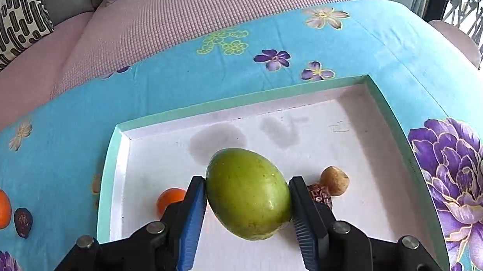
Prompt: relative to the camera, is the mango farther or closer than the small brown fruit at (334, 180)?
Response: closer

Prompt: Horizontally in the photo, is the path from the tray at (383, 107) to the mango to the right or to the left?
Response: left

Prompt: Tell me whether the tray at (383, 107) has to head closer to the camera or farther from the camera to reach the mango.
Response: closer

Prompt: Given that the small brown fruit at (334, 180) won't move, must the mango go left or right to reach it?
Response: right

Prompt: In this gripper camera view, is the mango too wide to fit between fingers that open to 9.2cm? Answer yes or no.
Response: no

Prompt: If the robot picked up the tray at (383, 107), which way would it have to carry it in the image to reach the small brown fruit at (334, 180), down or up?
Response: down

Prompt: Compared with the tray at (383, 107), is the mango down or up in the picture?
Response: down

